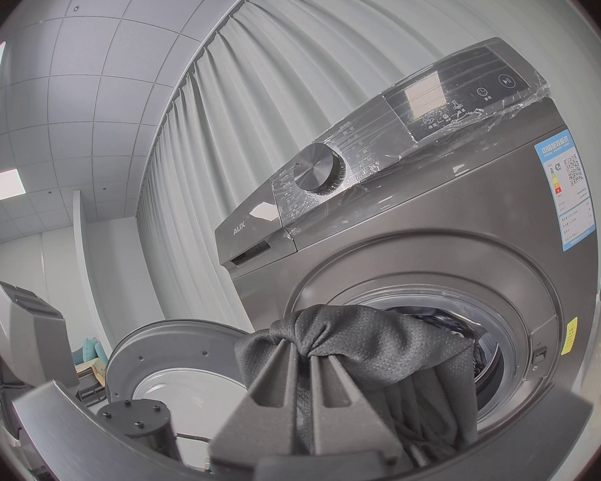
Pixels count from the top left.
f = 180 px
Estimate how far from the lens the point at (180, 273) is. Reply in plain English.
From the lens, the point at (180, 273) is about 1858 millimeters away.
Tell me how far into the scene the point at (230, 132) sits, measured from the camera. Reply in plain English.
As far as I can tell, the point at (230, 132) is 1046 millimeters from the camera.
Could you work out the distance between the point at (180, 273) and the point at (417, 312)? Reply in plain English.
The straight-line distance between the point at (180, 273) and the point at (417, 312) is 2291 millimeters.
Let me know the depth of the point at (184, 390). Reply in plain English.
In camera coordinates, the point at (184, 390) has a depth of 228 millimeters.
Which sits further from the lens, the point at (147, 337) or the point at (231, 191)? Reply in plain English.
Of the point at (231, 191) and the point at (147, 337), the one with the larger depth is the point at (231, 191).
